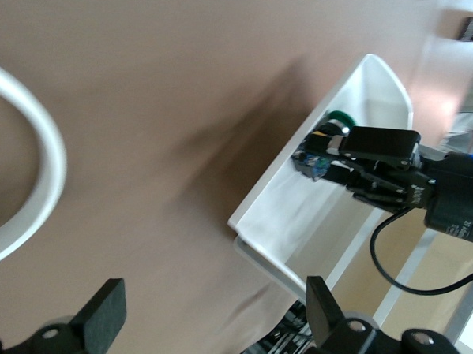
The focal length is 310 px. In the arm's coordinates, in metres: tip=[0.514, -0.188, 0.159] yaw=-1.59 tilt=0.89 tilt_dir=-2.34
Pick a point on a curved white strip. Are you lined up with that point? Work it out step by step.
Curved white strip: at (21, 227)
Spot straight below the gripper: (93, 155)
Gap right in the image ≈ -0.071 m
Gap up in the image ≈ -0.026 m
Image right, in the arm's axes = (cos(yaw), sin(yaw)) = (cos(-1.59), sin(-1.59)) = (-0.019, -1.000)
Image up, in the arm's axes = (-sin(yaw), cos(yaw)) = (1.000, -0.019)
Move = gap right × image right + gap up × image up = -0.071 × (-0.019, -1.000) + (-0.026) × (1.000, -0.019) = (-0.025, 0.071) m
New position = tip + move = (0.514, -0.188) + (-0.025, 0.071) = (0.489, -0.117) m
Length of the move = √((-0.025)² + 0.071²) = 0.075 m
Lined up (within 0.02 m)? 0.075 ≥ 0.02, so no
